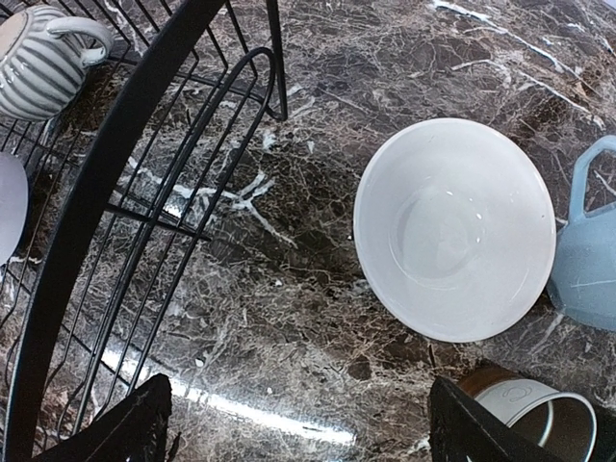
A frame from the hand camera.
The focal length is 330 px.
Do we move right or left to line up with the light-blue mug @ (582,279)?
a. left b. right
b
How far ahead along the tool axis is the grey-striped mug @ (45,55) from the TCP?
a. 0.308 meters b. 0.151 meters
b
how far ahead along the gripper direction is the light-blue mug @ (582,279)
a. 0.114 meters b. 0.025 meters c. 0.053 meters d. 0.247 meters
c
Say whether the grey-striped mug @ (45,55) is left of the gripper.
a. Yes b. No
a
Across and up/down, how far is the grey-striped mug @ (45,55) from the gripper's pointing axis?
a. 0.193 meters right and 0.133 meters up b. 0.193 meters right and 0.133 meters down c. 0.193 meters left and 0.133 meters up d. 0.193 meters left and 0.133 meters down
c
